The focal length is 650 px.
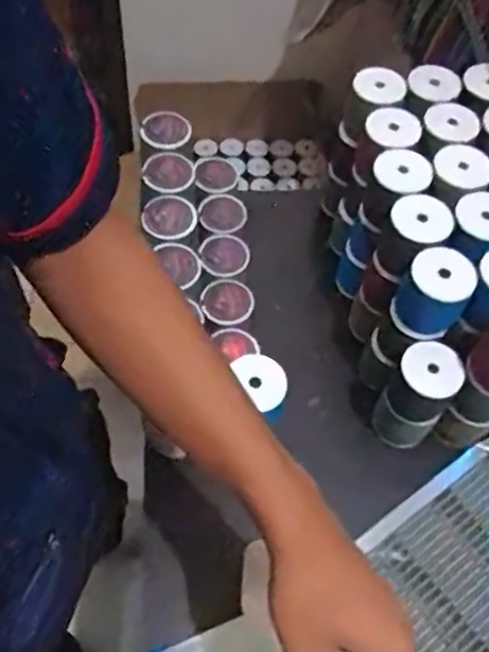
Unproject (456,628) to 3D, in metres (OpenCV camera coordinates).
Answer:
(0.191, 0.271, 0.603)

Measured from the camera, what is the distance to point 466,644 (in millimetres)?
598

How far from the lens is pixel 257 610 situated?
0.585 meters

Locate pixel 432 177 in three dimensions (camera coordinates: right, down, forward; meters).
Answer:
(0.178, -0.141, 0.621)

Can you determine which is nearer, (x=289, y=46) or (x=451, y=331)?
(x=451, y=331)

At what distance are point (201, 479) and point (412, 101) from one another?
0.443 m

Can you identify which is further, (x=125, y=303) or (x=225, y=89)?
(x=225, y=89)

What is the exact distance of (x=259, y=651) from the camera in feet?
1.891

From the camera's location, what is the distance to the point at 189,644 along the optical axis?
58.4 centimetres

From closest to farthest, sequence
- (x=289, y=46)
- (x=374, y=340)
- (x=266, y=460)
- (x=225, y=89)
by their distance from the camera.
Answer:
(x=266, y=460), (x=374, y=340), (x=289, y=46), (x=225, y=89)

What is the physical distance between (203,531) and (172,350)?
0.986 feet

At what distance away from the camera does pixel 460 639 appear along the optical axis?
59.9 cm

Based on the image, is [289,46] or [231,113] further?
[231,113]

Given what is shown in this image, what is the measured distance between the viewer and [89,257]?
0.399 meters

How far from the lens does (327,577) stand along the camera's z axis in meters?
0.384

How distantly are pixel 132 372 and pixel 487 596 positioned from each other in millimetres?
424

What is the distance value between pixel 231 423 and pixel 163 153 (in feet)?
1.306

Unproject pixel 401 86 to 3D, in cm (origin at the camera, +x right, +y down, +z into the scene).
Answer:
(16.5, -25.2, 68.5)

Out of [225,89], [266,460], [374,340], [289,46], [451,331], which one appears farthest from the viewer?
[225,89]

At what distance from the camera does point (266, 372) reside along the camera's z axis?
582 mm

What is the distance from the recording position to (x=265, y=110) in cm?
149.6

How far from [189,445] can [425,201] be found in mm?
339

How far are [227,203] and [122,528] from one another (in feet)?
1.223
